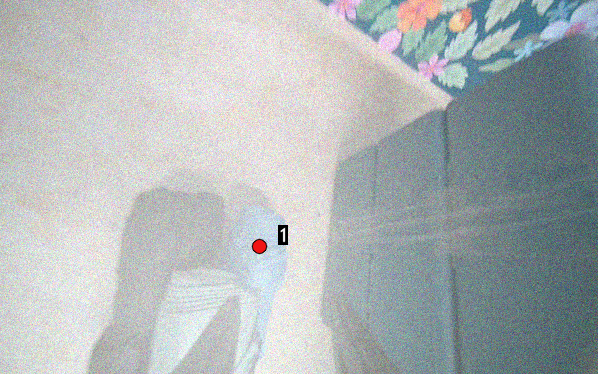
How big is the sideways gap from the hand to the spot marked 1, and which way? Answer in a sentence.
My estimate is 2.8 cm left.
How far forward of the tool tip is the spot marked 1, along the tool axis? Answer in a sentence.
That'd be 8.7 cm.
